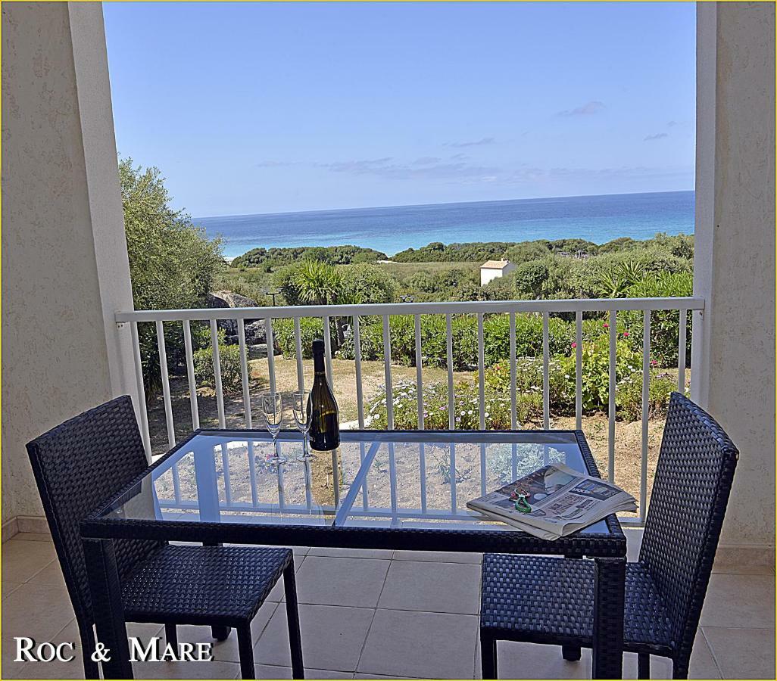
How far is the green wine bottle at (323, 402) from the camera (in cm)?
198.9
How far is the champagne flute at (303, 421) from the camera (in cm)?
196.7
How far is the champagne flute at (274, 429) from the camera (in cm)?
195.7
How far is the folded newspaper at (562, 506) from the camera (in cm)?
154.1
